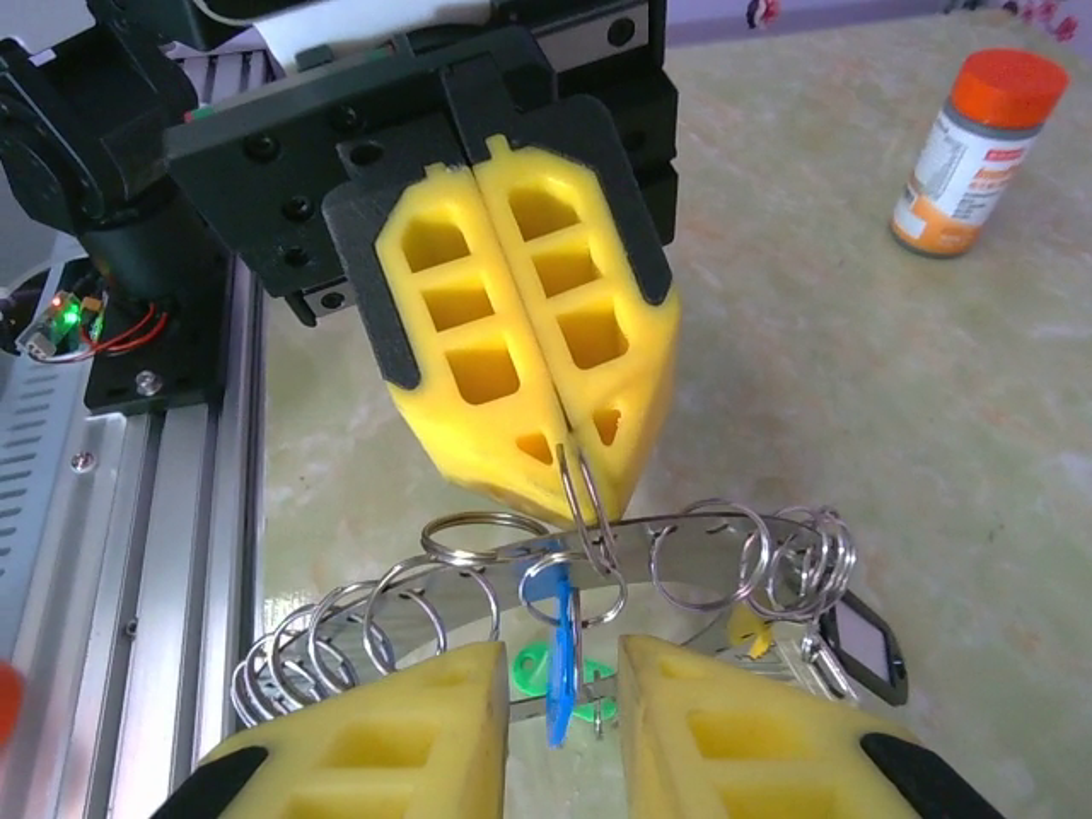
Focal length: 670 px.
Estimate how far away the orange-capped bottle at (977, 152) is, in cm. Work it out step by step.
Real size ≈ 5.1 cm
Edges: (932, 130), (1015, 171)
Size in pixels = sqrt((1015 - 932)^2 + (171 - 130)^2) = 93 px
Distance = focal length * real size / size in pixels = 670 * 5.1 / 93 = 36.7 cm
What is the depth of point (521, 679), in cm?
26.6
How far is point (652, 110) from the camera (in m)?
0.148
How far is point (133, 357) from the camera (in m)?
0.366
